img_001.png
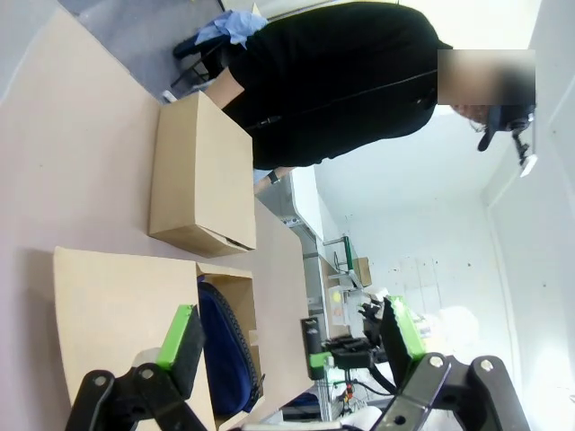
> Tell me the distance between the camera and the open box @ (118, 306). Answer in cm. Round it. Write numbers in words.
Thirty centimetres.
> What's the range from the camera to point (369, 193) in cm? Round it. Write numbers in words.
Three hundred seventy-six centimetres.
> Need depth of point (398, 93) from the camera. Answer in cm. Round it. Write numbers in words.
Sixty-seven centimetres.
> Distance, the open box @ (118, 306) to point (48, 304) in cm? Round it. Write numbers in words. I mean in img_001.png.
Eight centimetres.
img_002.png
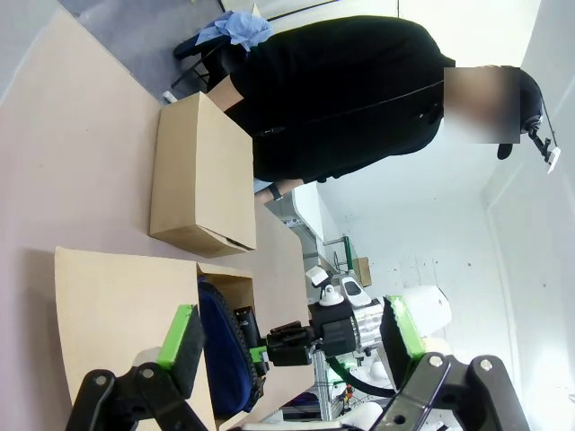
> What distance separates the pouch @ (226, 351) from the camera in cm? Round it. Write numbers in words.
Forty-three centimetres.
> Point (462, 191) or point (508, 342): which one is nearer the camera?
Point (508, 342).
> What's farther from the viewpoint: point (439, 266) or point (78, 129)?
Point (439, 266).
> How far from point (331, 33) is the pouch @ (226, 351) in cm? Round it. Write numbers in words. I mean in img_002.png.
Sixty-nine centimetres.
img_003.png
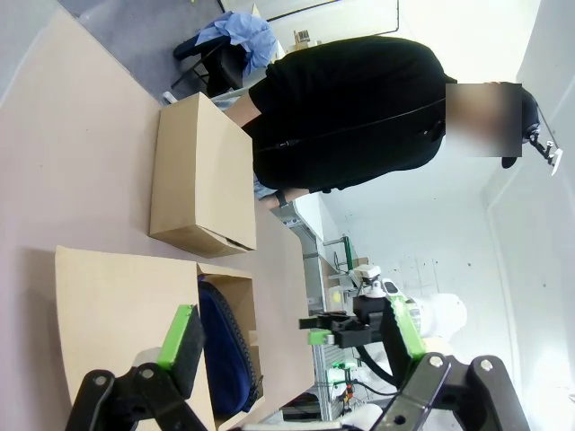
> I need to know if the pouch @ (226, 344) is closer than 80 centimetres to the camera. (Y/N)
Y.
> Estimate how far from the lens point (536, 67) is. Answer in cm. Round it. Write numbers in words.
Two hundred fourteen centimetres.
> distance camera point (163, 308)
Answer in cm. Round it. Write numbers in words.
Thirty-five centimetres.
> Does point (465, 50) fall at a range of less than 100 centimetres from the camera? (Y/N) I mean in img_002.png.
N.
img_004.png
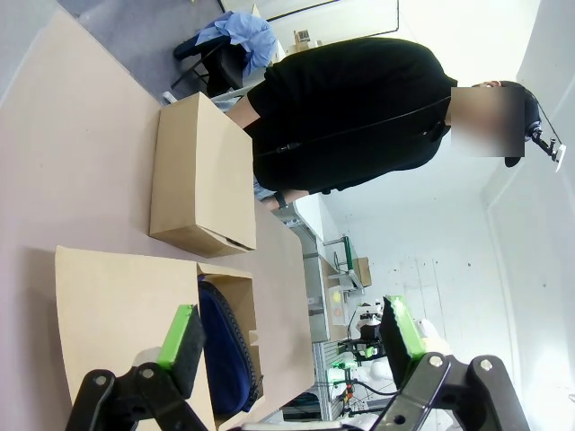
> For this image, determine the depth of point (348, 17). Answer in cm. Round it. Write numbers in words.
Two hundred sixty centimetres.
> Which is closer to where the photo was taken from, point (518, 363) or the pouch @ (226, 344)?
The pouch @ (226, 344).
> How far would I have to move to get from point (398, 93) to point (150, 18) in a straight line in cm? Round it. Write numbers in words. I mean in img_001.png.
One hundred ninety-two centimetres.
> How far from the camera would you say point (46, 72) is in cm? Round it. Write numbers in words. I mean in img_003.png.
Twenty-nine centimetres.
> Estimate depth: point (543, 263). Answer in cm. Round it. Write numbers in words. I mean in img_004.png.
Two hundred thirty-nine centimetres.
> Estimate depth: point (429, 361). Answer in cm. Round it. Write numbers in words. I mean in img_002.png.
Nine centimetres.
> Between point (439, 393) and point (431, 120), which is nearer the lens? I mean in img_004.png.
Point (439, 393).
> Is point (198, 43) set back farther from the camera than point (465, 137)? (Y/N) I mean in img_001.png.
N.
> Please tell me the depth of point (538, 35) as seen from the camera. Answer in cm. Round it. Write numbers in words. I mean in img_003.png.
One hundred ninety-five centimetres.
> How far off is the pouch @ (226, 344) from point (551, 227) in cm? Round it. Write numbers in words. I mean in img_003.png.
Three hundred nine centimetres.
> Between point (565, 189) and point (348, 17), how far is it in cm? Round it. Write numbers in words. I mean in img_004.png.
Two hundred forty-nine centimetres.
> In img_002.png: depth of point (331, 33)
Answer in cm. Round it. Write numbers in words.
Sixty-seven centimetres.
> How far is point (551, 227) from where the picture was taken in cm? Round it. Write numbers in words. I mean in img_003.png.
Two hundred twenty-seven centimetres.
